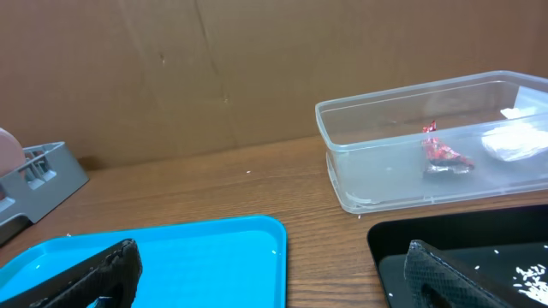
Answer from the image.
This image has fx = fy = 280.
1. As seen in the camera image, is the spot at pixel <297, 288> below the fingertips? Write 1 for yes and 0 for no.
1.
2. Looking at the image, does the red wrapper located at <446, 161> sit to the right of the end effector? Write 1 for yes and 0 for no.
1
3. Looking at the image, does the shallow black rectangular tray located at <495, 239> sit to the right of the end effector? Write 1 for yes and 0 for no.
1
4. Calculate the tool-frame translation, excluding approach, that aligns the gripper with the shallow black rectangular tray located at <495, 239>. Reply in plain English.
You'd move 9.0 inches right and 5.0 inches down.
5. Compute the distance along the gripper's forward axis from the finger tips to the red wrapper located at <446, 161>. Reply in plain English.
9.1 inches or so.
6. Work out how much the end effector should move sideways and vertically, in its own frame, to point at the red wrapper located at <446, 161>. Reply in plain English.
The gripper should go 8.3 inches right and 3.1 inches down.
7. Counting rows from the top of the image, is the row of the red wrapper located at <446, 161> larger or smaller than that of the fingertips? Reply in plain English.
The row number is smaller for the red wrapper located at <446, 161>.
